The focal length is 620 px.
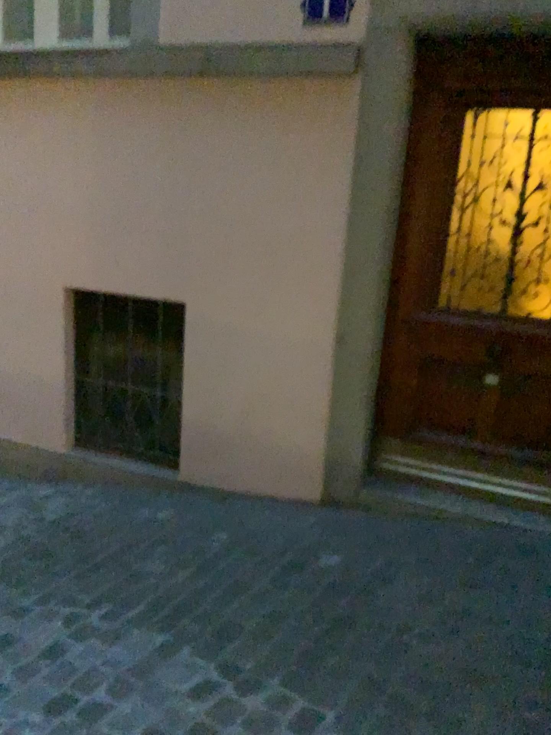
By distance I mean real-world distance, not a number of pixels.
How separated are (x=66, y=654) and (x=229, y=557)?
75 centimetres

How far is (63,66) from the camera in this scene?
3.08 m

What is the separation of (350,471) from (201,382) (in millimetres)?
874

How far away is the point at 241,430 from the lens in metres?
3.14

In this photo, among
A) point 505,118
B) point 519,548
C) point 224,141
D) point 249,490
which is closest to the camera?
point 519,548

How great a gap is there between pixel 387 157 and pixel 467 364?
3.31 ft

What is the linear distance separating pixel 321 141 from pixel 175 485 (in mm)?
1887

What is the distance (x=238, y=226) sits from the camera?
2934 millimetres

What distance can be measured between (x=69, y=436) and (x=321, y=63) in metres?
2.42

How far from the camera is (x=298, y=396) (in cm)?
299

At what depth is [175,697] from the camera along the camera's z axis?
176 cm

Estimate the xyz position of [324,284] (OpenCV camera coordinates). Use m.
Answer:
(0.23, -0.35, 2.84)

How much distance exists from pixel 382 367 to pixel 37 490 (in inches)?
77.2

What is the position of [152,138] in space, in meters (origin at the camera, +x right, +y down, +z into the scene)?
(-0.60, -1.08, 3.01)

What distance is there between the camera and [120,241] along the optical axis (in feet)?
10.5

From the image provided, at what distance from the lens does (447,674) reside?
1807 mm

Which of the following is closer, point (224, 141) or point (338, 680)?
point (338, 680)

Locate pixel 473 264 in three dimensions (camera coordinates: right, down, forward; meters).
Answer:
(0.91, -0.44, 2.82)

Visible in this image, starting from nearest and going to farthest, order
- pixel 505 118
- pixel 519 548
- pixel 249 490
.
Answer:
1. pixel 519 548
2. pixel 505 118
3. pixel 249 490

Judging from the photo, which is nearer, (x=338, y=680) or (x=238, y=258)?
(x=338, y=680)

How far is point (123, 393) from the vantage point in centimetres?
356

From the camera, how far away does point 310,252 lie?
2838mm

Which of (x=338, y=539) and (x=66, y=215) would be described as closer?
(x=338, y=539)
